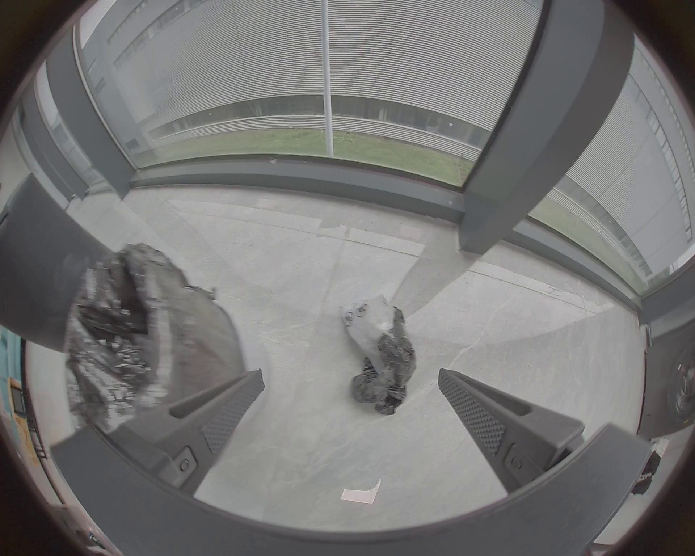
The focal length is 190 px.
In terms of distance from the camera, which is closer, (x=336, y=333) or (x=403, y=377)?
(x=403, y=377)

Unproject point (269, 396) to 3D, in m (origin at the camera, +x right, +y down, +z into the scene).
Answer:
(-0.135, 0.200, 0.277)

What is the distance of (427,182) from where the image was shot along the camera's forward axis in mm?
408

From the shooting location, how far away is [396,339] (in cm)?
24.5

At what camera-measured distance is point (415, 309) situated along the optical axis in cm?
34.5

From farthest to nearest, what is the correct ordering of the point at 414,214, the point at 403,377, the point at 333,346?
1. the point at 414,214
2. the point at 333,346
3. the point at 403,377

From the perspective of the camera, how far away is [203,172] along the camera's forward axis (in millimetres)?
447

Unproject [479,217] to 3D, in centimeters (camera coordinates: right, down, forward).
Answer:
(26.8, -12.6, 32.5)

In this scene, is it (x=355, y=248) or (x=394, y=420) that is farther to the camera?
(x=355, y=248)

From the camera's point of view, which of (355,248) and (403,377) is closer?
(403,377)

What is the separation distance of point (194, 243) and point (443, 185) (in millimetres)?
641

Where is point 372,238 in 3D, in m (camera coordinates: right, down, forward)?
(0.054, -0.091, 0.405)

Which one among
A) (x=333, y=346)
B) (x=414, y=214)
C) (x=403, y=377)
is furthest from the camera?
(x=414, y=214)

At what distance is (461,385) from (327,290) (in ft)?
0.99

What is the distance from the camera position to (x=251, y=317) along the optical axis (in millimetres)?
330

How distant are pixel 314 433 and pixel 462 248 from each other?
0.48 metres

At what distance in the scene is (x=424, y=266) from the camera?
381 mm

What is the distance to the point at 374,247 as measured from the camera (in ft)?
1.30

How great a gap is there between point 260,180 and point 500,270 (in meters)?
0.66

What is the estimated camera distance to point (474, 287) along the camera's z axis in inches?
14.33

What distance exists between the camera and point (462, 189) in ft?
1.29

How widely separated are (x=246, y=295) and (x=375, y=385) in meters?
0.29

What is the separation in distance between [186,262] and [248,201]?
0.730 ft
